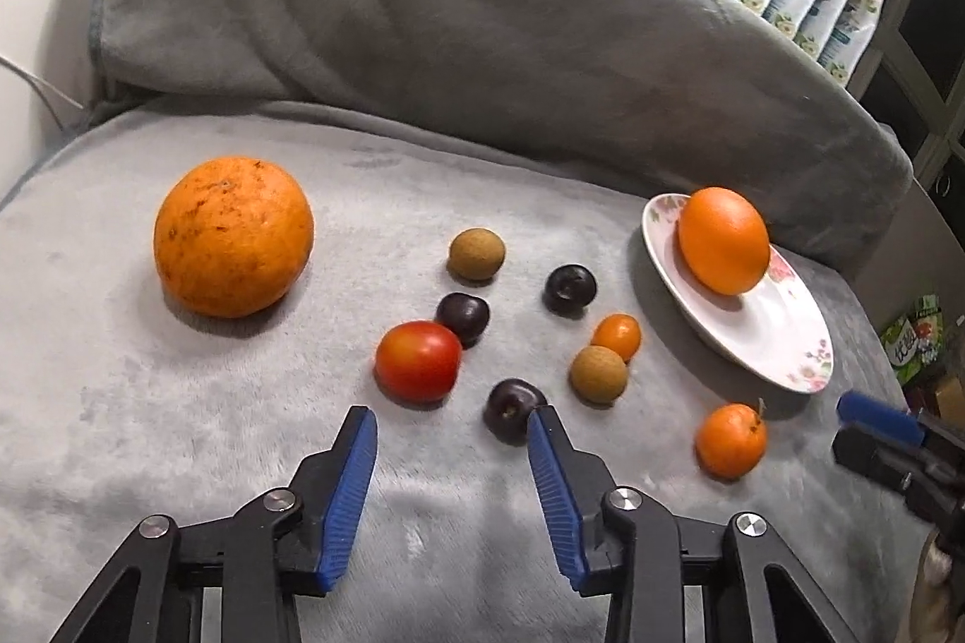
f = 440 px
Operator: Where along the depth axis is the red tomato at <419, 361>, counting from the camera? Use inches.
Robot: Depth: 6.2 in.
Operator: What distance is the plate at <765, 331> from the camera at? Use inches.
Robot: I'd say 10.2 in.
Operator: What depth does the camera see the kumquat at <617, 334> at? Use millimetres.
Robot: The kumquat at <617, 334> sits about 201 mm away.
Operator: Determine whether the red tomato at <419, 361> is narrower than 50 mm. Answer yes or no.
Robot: Yes.
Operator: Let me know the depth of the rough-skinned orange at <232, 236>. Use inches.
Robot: Roughly 5.7 in from the viewpoint.
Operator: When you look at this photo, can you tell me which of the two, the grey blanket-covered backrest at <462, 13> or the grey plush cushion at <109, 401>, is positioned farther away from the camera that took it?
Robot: It's the grey blanket-covered backrest.
